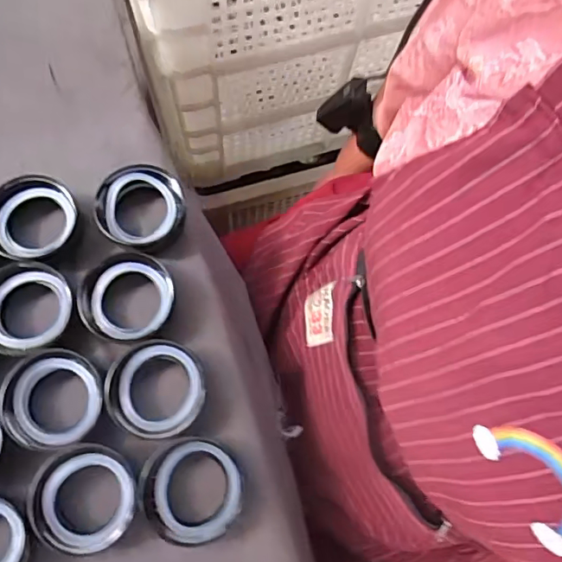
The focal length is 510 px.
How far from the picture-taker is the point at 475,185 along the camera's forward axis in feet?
0.818

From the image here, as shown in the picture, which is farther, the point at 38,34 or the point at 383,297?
the point at 38,34

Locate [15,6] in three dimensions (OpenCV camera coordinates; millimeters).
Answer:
(-256, -265, 492)

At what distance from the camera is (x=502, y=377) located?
246 millimetres

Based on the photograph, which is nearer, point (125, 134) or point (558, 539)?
point (558, 539)

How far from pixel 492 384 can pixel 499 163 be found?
106 millimetres

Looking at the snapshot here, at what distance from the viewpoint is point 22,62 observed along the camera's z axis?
0.474 meters

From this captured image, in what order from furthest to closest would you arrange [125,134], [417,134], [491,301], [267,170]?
[267,170] > [125,134] > [417,134] > [491,301]

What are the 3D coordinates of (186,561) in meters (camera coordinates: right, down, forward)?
(-0.065, 0.194, 0.352)

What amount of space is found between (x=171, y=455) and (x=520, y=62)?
0.314 metres

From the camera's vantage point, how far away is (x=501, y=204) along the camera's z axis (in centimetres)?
24.2

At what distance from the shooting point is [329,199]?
51.0cm

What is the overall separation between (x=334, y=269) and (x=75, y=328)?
0.697 ft

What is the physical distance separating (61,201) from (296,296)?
0.228 meters

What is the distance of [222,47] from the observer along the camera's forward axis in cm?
50.1

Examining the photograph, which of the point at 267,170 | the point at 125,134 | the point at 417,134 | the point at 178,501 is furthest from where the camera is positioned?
the point at 267,170

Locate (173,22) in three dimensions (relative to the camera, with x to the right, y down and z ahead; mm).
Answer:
(-95, -228, 451)

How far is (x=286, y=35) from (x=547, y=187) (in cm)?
37.0

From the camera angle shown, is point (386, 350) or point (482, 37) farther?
point (386, 350)

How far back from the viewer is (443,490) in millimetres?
341

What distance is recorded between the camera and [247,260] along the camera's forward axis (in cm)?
54.3

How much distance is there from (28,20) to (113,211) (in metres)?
0.230

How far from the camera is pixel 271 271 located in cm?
50.3
